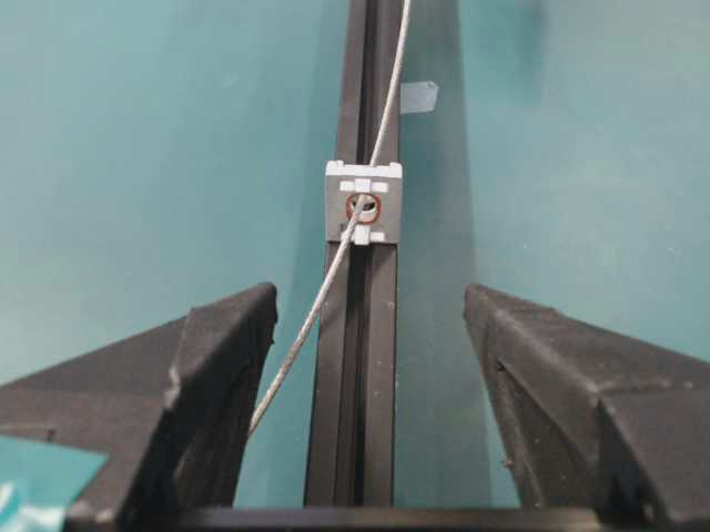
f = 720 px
Prompt: Which one is closer up, the spot at x=348, y=163 or the spot at x=588, y=329?
Response: The spot at x=588, y=329.

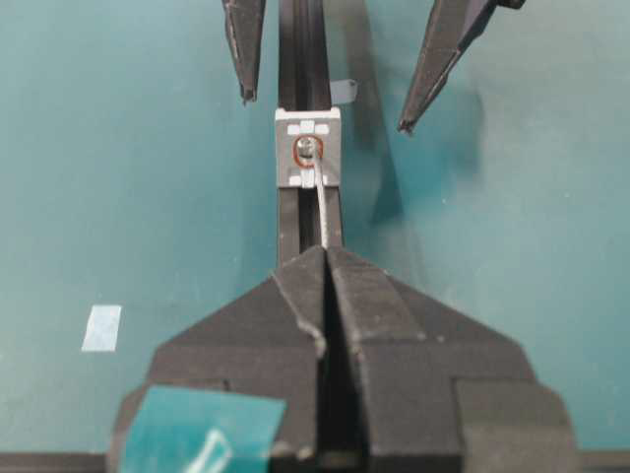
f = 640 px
Prompt: Which one is closer up, the spot at x=550, y=309 or the spot at x=47, y=42?
Response: The spot at x=550, y=309.

